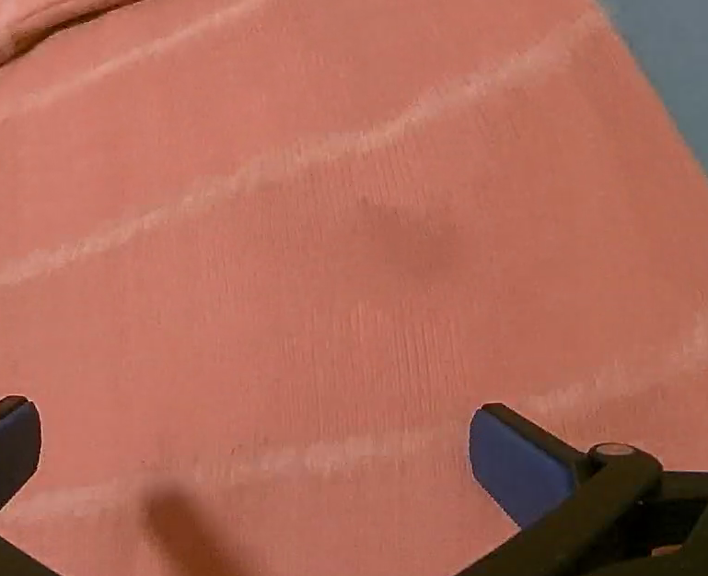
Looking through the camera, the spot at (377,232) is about 18.6 cm away.
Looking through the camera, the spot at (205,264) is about 20.1 cm away.
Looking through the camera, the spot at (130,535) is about 17.2 cm away.
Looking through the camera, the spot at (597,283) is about 15.9 cm away.
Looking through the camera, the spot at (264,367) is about 18.1 cm away.
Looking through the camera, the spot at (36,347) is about 21.1 cm away.
